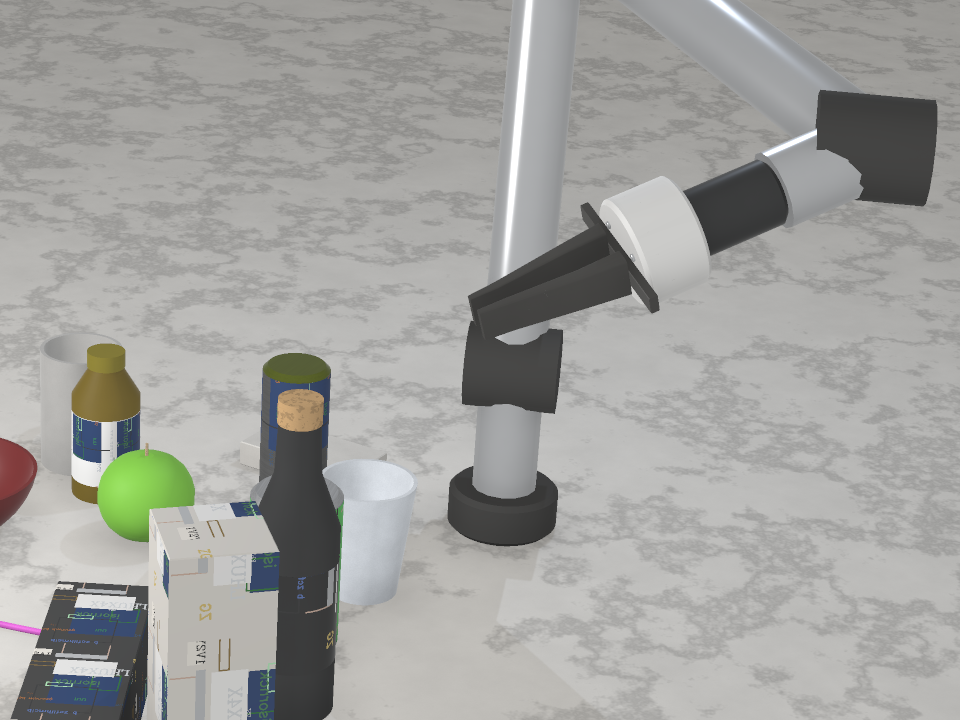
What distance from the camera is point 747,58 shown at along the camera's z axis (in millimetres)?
1576

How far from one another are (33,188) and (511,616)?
1028 millimetres

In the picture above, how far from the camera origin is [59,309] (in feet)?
7.493

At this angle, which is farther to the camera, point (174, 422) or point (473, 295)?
point (174, 422)

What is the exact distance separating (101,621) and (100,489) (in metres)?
0.243

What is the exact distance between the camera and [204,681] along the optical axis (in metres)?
1.495

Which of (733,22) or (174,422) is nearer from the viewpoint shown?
(733,22)

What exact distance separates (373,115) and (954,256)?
0.748 m

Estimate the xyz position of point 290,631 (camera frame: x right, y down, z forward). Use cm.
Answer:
(-12.6, 18.1, 159.6)

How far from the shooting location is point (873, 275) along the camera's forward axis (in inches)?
98.90

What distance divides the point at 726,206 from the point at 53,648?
0.528 metres

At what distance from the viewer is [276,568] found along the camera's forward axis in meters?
1.478

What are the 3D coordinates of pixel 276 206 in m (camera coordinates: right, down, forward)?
(-0.220, -0.166, 2.592)

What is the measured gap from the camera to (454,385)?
217.7 cm

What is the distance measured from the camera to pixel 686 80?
3149 millimetres

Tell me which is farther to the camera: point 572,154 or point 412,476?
point 572,154

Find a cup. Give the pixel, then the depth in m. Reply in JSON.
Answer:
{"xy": [372, 526], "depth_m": 1.753}

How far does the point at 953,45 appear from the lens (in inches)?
133.92
